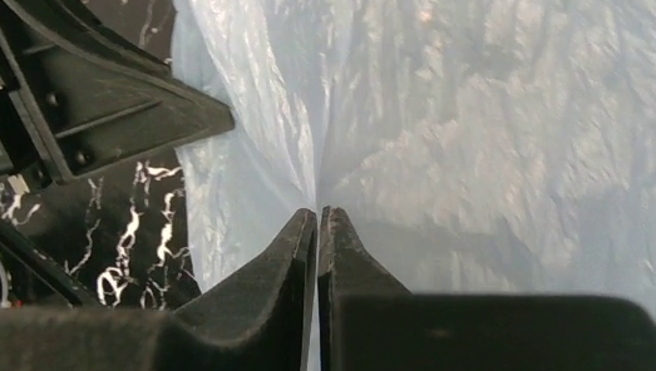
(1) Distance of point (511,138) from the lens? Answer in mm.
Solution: About 254 mm from the camera.
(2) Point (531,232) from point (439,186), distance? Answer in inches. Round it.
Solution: Around 2 in, point to point.
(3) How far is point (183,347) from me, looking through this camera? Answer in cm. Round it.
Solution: That's 4 cm.
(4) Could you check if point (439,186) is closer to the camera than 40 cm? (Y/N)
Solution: Y
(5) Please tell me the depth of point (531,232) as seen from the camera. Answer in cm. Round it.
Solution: Maybe 26 cm.
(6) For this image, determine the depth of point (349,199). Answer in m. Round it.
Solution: The depth is 0.26 m.
